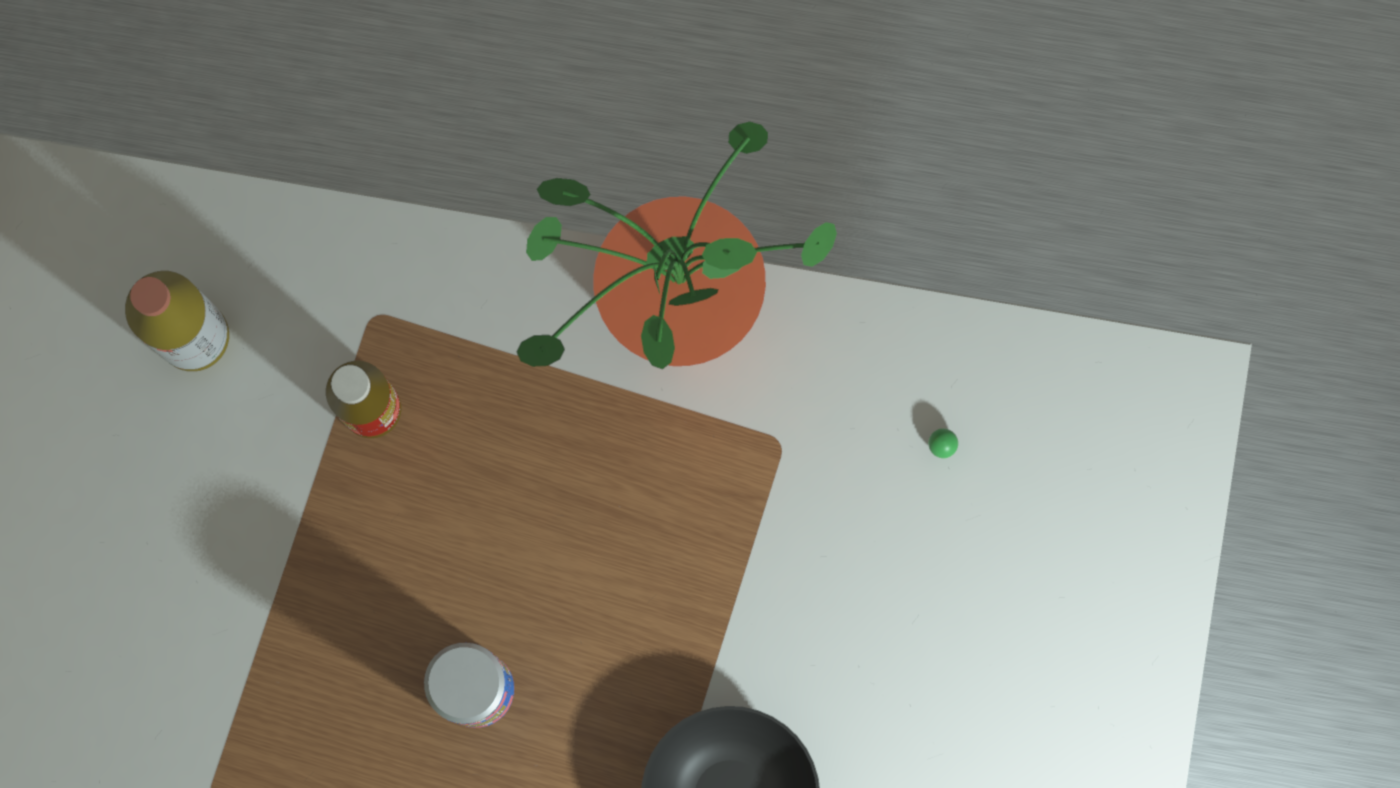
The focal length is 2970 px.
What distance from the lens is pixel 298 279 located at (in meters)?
2.61

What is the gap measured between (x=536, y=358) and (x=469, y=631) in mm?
453

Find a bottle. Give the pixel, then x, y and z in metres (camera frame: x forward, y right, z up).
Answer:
(177, 321), at (2.442, -0.429, 0.060)

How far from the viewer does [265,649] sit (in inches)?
101.00

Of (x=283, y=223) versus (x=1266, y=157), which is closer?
(x=283, y=223)

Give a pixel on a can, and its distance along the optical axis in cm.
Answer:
[469,685], 243.8 cm

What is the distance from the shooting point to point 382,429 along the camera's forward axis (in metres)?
2.56

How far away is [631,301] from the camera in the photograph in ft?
8.12

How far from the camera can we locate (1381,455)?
3337mm

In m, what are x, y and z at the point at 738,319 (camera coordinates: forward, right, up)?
(2.472, 0.032, 0.062)

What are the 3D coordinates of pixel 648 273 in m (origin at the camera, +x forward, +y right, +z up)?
(2.478, -0.043, 0.100)

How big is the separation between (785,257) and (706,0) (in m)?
0.31

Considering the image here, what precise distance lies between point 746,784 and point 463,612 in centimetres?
28.5

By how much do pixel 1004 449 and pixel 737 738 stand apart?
34.2cm

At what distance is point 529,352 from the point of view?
2187 mm

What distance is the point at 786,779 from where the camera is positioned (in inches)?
99.72

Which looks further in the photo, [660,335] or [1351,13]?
[1351,13]

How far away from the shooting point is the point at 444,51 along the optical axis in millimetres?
3412

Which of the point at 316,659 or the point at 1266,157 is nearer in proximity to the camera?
the point at 316,659
